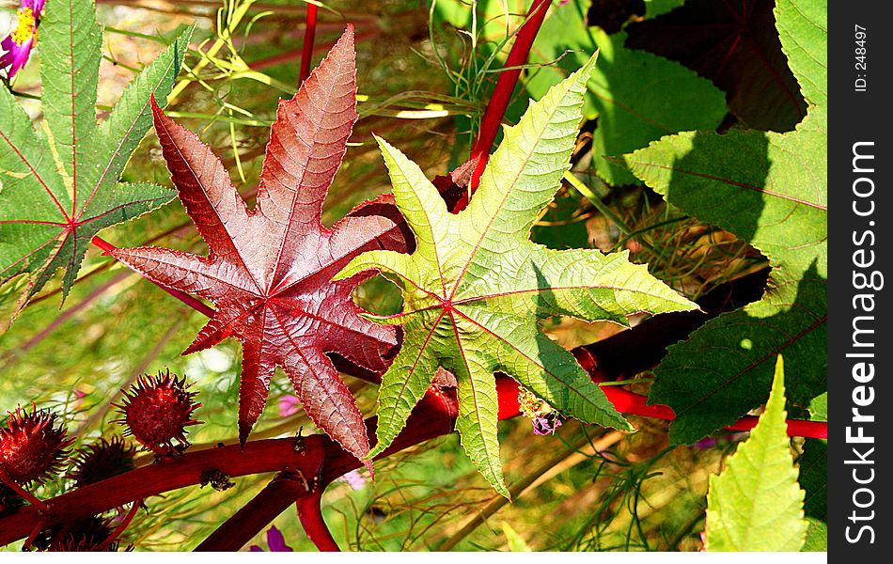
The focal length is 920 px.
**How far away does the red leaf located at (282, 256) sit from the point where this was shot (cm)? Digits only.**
30.6

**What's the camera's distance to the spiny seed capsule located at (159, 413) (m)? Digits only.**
0.302

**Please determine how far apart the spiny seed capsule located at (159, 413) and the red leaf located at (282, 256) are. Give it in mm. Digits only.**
65

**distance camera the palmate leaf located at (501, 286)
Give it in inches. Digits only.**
11.8

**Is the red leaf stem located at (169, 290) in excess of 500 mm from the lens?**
no

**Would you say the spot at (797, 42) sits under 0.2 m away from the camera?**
no

